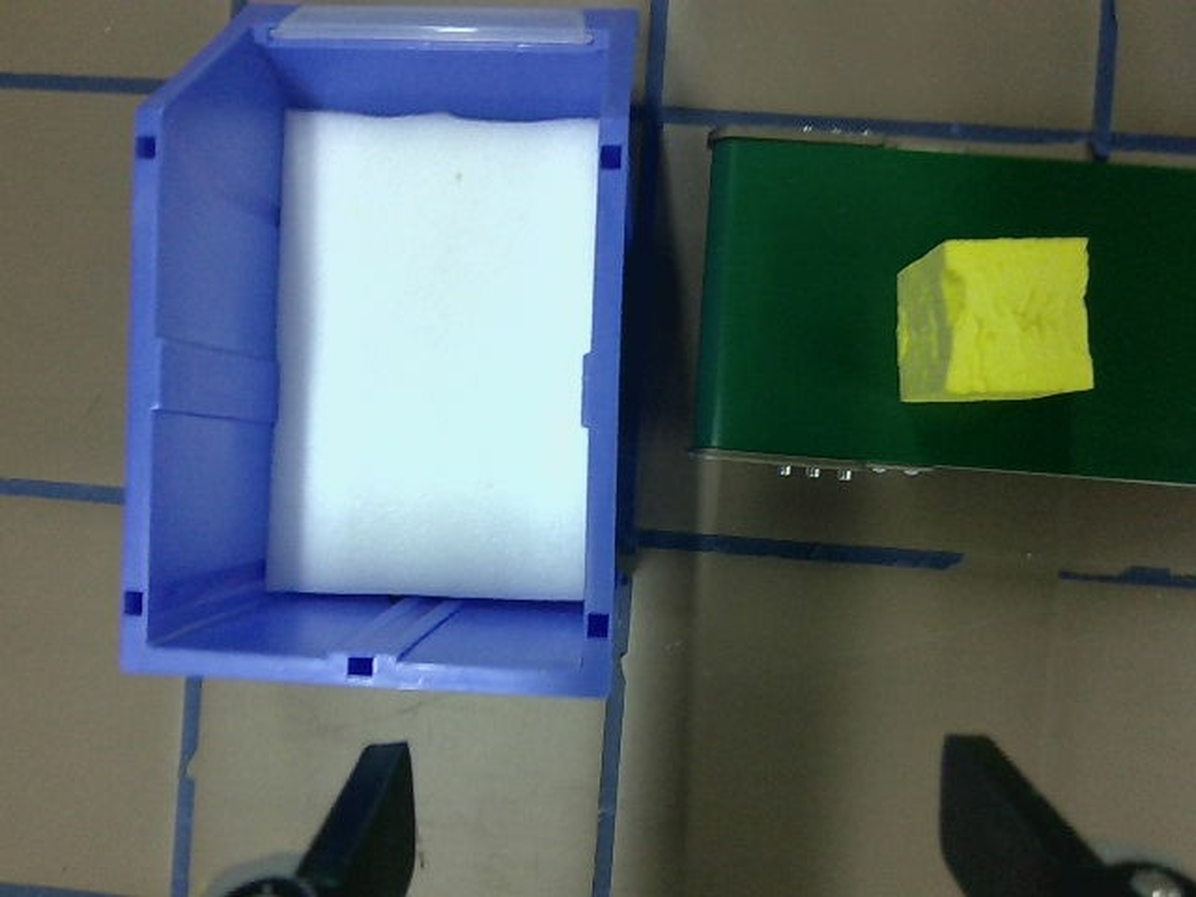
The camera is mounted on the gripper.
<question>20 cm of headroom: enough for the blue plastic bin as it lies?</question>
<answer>Yes</answer>
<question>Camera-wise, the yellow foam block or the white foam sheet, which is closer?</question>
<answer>The yellow foam block</answer>
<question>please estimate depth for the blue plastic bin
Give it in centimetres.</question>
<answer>38.6 cm</answer>
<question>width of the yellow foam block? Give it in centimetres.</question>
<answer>8.1 cm</answer>
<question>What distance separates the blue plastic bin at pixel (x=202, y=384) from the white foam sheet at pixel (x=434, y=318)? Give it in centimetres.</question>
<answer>11.7 cm</answer>
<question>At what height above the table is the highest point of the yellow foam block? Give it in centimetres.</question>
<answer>14.3 cm</answer>
